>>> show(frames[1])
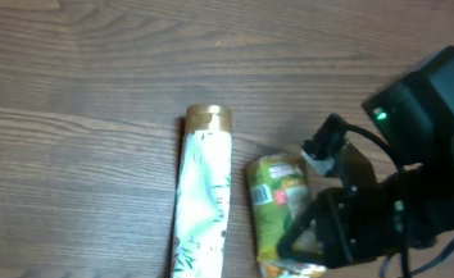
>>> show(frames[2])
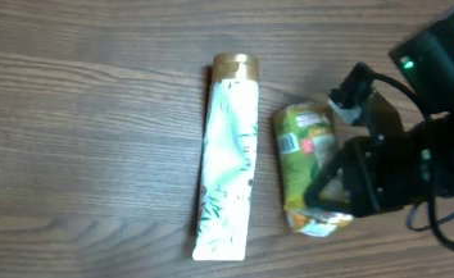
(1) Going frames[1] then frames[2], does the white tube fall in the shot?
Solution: no
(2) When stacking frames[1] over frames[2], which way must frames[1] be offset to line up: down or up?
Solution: up
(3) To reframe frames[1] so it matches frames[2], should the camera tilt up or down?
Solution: down
